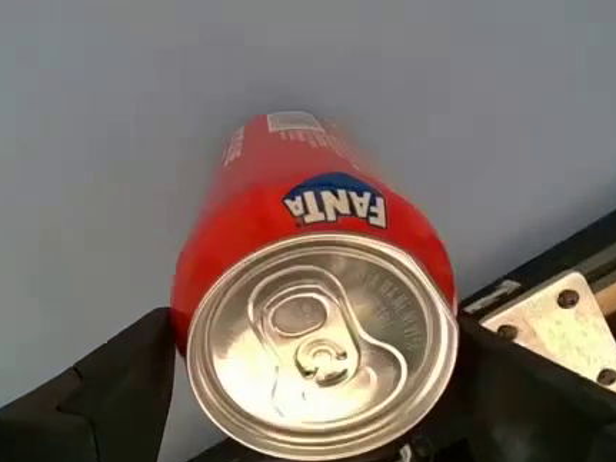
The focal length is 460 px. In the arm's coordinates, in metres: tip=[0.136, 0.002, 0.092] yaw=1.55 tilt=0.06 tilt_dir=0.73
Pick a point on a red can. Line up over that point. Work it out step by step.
Red can: pixel (313, 306)
Spot straight below the gripper: (317, 337)
Gap right in the image ≈ -0.005 m
Gap up in the image ≈ 0.022 m
Image right, in the arm's axes = (cos(yaw), sin(yaw)) = (cos(1.55), sin(1.55)) = (0.021, 1.000)
Image up, in the arm's axes = (-sin(yaw), cos(yaw)) = (-1.000, 0.021)
Move = gap right · image right + gap up · image up = -0.005 · (0.021, 1.000) + 0.022 · (-1.000, 0.021) = (-0.022, -0.005) m
Target = tip + move = (0.136, 0.002) + (-0.022, -0.005) = (0.114, -0.003) m
Distance to move = √((-0.022)² + (-0.005)²) = 0.023 m
Lined up before the move (within 0.02 m)? 0.023 ≥ 0.02, so no
